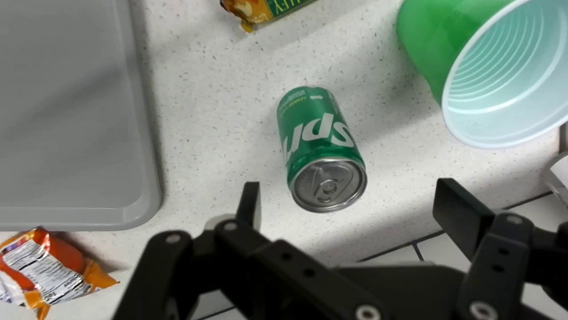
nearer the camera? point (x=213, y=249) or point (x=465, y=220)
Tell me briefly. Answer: Point (x=213, y=249), I think.
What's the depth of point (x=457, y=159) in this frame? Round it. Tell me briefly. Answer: Approximately 0.37 m.
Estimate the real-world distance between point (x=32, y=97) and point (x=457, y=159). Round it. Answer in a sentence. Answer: The distance is about 0.42 m.
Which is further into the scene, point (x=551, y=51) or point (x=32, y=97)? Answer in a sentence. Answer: It would be point (x=32, y=97).
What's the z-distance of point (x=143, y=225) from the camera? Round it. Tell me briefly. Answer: About 0.38 m.
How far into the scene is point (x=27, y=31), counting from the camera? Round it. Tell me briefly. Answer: Roughly 0.24 m from the viewpoint.
